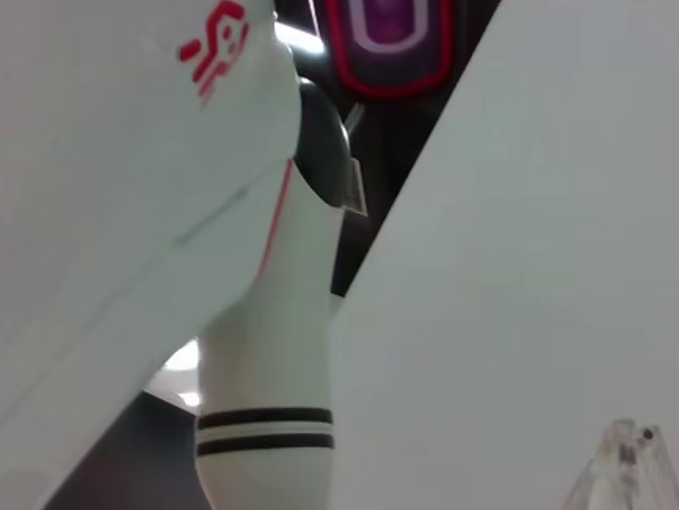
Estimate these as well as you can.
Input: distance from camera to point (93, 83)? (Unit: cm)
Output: 23.9
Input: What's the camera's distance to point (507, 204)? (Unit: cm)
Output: 82.5
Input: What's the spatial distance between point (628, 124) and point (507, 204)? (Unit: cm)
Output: 13.5
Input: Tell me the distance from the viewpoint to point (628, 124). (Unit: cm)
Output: 84.2
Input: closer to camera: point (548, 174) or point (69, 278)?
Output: point (69, 278)
